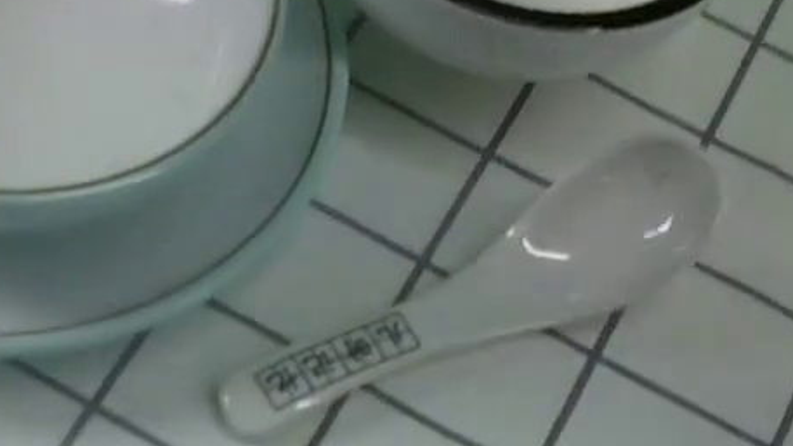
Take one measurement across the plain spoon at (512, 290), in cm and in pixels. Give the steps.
Physical size ≈ 12.5 cm
Endpoints: (261, 437), (714, 173)
Size in the image = √((714 - 261)² + (437 - 173)²) = 524 px
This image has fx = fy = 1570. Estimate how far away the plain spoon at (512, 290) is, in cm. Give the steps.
Distance = focal length × physical size / size in the image = 1570 × 12.5 / 524 = 37.5 cm
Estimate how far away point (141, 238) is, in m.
0.358
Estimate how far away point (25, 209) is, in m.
0.315
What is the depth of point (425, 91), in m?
0.408
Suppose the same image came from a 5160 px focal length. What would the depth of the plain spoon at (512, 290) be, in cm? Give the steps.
Distance = focal length × physical size / size in the image = 5160 × 12.5 / 524 = 123.1 cm
